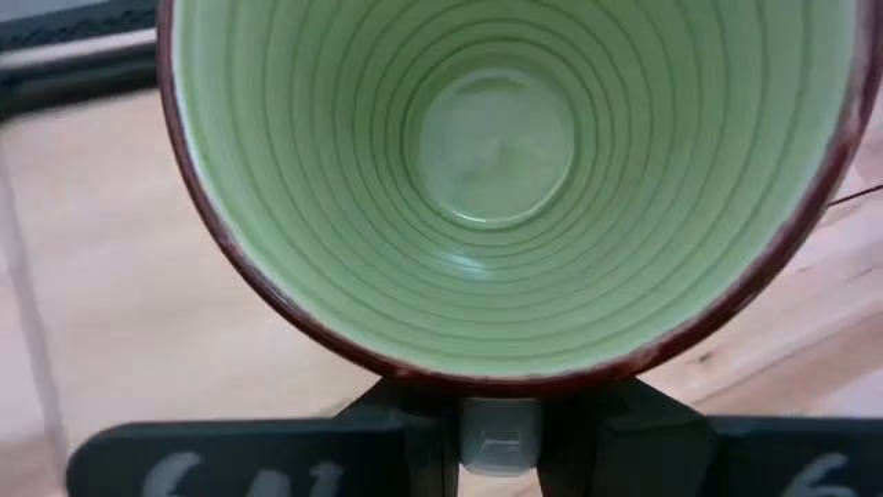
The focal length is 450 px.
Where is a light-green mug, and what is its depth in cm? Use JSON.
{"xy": [504, 180], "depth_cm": 11.7}
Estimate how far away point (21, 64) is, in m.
0.276
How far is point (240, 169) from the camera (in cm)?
7.6
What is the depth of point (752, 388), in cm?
32.8
